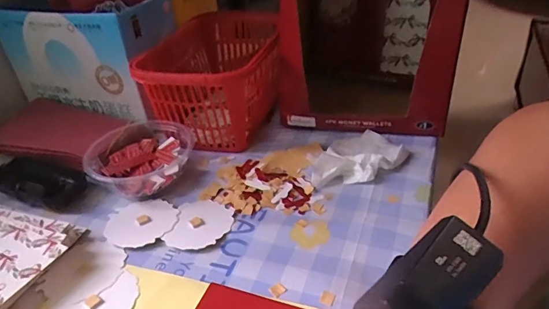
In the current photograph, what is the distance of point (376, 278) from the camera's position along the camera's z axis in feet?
1.093

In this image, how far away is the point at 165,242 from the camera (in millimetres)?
380

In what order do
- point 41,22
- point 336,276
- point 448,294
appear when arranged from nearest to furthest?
point 448,294 → point 336,276 → point 41,22

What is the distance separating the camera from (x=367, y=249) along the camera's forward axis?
358 millimetres

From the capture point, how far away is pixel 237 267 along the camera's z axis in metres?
0.354

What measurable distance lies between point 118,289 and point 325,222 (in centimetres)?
18.9

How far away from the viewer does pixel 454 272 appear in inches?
6.79

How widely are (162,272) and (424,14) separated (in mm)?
456

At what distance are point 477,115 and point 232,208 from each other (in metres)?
2.380

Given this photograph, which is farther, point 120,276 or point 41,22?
point 41,22

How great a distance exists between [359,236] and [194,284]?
0.149 m

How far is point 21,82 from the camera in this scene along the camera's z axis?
599 millimetres

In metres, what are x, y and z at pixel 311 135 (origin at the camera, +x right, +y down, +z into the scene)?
(0.047, -0.024, 0.527)

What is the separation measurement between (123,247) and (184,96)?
177 millimetres

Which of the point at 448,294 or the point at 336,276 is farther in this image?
the point at 336,276

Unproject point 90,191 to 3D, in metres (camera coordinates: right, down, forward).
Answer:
(-0.205, 0.041, 0.456)

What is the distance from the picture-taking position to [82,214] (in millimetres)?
425

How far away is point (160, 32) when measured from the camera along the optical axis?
0.542 meters

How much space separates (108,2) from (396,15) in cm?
37.5

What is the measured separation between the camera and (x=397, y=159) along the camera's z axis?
1.470ft

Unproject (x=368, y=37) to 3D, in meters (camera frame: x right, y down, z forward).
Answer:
(0.136, -0.170, 0.594)

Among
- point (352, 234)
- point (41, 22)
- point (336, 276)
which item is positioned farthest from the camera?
point (41, 22)

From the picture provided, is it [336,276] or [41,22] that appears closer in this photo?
[336,276]
